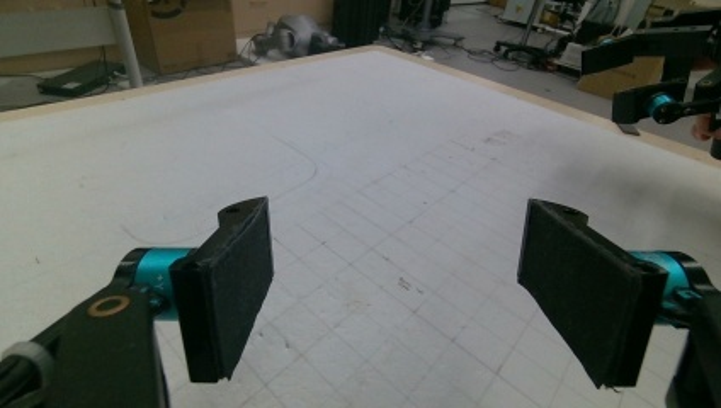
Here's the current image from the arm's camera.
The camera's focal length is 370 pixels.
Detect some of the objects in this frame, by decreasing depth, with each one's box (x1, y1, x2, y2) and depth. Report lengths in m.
- cardboard box: [126, 0, 236, 73]; 2.081 m
- black flat device: [37, 61, 124, 97]; 1.863 m

